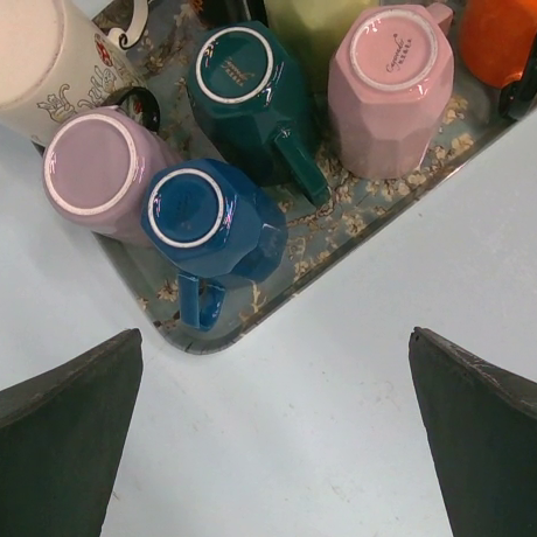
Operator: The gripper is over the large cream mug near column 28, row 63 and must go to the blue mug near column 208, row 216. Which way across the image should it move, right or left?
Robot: Right
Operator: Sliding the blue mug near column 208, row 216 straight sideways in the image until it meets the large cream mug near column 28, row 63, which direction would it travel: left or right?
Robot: Left
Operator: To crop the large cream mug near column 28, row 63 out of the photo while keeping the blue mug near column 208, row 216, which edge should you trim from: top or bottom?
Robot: Top
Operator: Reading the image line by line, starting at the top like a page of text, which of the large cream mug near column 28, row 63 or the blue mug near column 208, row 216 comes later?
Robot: The blue mug
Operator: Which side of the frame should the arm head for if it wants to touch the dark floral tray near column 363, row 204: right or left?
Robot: Right
